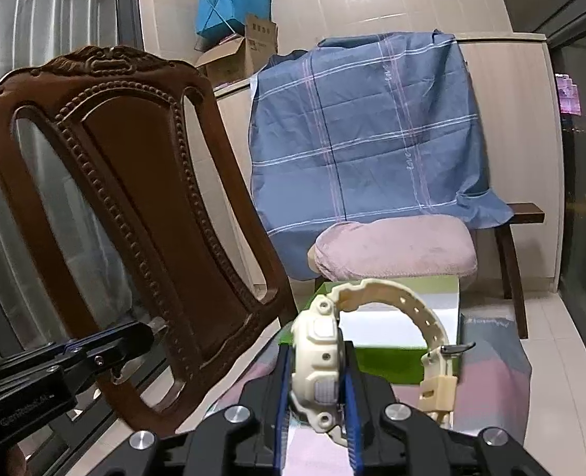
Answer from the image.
**Question:** depth from camera for the spot at pixel (162,98)
(A) 47 cm
(B) 22 cm
**Answer:** A

**Question:** Distance of the spot at pixel (493,330) from the lens?
(A) 66 cm
(B) 44 cm
**Answer:** B

**Question:** Answer this for the image: the spot at pixel (412,245) closer to the camera than the spot at pixel (71,372)?
(A) No
(B) Yes
**Answer:** A

**Question:** Could you estimate how far the spot at pixel (163,167) is from the camera?
(A) 87 cm
(B) 46 cm
**Answer:** B

**Question:** Need depth of the spot at pixel (395,36) from the camera.
(A) 184 cm
(B) 324 cm
(C) 104 cm
**Answer:** C

**Question:** Is the gap between the camera and the spot at pixel (486,23) smaller than 230 cm?
(A) No
(B) Yes
**Answer:** B

**Question:** Not the pixel distance, the real one: how far is the spot at pixel (412,245) from the spot at pixel (162,98)?
(A) 35 cm
(B) 104 cm
(C) 60 cm
**Answer:** C

